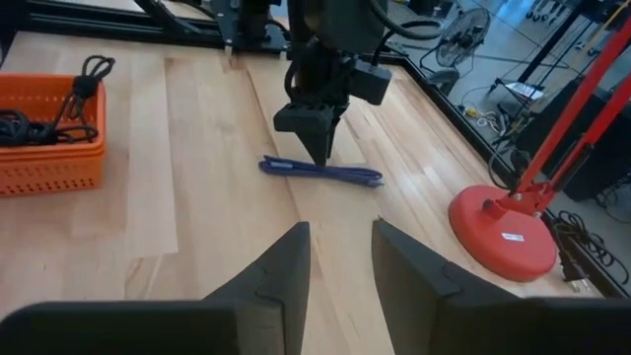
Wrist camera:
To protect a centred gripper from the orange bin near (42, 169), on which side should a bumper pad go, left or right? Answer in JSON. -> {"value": "left"}
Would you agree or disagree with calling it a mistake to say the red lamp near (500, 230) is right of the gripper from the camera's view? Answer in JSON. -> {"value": "disagree"}
